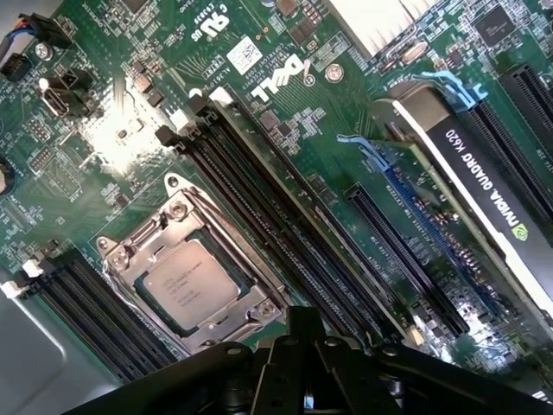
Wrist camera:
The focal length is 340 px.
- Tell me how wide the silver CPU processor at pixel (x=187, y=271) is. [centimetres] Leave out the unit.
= 8.2
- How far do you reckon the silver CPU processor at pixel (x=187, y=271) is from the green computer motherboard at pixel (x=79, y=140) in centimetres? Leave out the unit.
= 8.8
